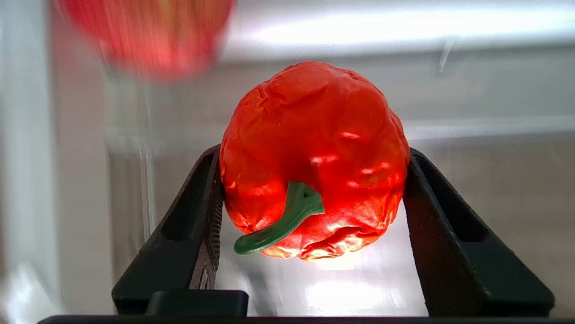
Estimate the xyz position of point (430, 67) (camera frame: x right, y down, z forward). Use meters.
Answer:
(0.118, -0.078, 0.244)

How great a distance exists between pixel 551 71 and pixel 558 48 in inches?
0.70

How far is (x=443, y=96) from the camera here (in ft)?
0.816

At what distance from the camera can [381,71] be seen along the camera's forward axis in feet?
0.823

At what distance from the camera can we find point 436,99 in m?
0.250

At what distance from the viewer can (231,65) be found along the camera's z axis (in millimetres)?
243

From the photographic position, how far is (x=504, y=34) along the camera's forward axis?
0.718ft

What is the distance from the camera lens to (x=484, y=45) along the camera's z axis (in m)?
0.232

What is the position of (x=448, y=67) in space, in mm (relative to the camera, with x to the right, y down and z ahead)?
(132, -77, 243)

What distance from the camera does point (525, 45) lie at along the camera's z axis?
23.2cm

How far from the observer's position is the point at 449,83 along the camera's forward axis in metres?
0.246

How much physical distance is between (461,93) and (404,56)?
59 mm

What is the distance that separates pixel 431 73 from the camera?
0.245m

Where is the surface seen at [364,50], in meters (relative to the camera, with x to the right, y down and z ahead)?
(0.061, -0.089, 0.235)
